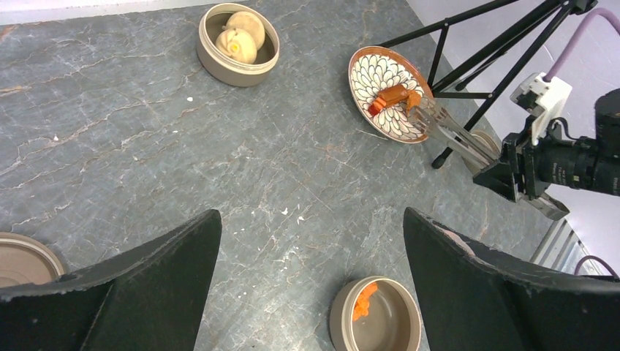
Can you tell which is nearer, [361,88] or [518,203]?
[361,88]

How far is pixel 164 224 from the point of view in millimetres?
365

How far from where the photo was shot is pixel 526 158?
393 millimetres

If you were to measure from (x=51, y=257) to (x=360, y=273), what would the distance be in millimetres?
362

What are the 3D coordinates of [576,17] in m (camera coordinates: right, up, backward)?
(0.507, 0.307, -0.608)

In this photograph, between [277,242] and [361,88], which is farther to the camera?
[361,88]

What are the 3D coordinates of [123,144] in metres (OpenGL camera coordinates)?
(-0.228, 0.038, -0.375)

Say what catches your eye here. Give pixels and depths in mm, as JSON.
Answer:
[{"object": "patterned plate", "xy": [380, 69], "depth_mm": 624}, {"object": "round tan lunch box", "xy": [380, 330], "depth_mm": 436}, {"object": "orange crumbed chunk", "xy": [414, 99], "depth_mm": 601}]

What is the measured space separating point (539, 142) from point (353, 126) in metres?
0.27

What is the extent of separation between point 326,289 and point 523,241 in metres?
0.49

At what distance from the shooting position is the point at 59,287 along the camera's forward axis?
0.210 ft

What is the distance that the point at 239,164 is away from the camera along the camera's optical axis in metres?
0.43

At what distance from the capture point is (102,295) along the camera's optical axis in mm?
65

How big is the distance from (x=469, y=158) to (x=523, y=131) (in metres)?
0.11

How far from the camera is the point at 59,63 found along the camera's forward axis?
37.3cm

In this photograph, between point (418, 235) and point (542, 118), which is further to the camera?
point (542, 118)

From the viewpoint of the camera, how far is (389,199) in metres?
0.54

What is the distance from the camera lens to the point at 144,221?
0.36m
